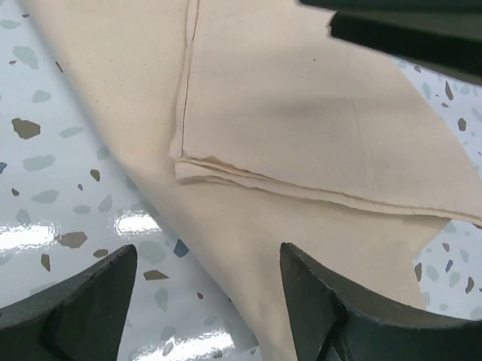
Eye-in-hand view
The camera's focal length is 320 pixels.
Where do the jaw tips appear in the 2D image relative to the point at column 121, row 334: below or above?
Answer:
above
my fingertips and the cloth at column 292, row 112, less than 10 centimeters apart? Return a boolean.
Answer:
false
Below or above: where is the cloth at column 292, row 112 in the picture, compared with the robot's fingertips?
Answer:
above
